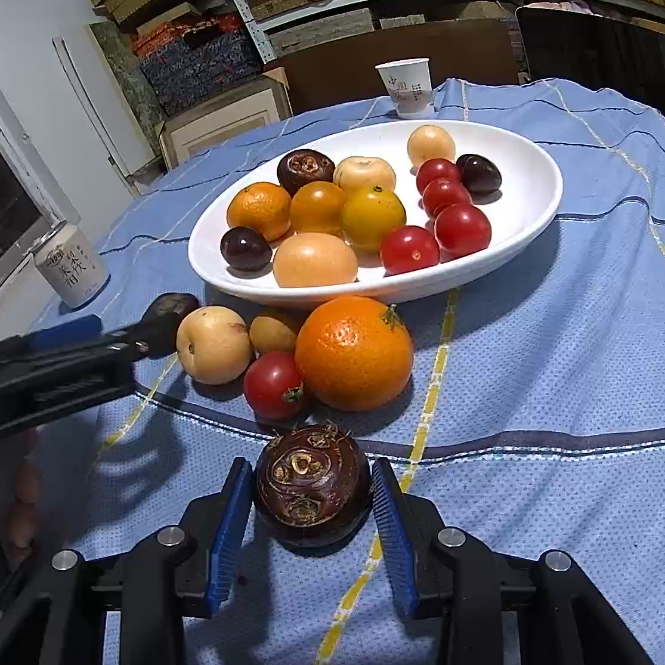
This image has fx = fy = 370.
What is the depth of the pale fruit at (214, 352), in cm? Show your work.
True span ≈ 3.8 cm
Edges: (203, 307), (223, 384)
Span in pixels = √((223 − 203)² + (384 − 307)²) = 80 px
Depth = focal length × true span ÷ span in pixels = 370 × 3.8 ÷ 80 = 17.6 cm
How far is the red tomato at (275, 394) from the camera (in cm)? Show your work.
True span ≈ 3.0 cm
Edges: (261, 355), (286, 421)
Span in pixels = √((286 − 261)² + (421 − 355)²) = 71 px
Depth = focal length × true span ÷ span in pixels = 370 × 3.0 ÷ 71 = 15.6 cm
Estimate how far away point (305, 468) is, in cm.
11.3
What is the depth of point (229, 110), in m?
1.13
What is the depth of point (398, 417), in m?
0.14
